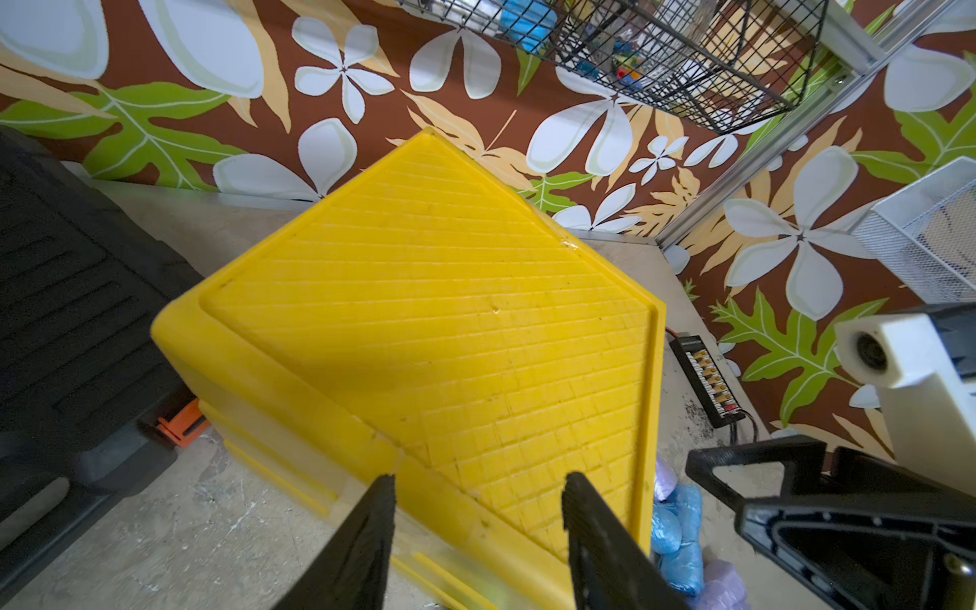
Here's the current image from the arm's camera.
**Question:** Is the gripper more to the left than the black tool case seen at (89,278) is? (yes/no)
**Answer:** No.

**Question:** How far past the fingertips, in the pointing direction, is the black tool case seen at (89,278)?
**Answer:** 15.4 cm.

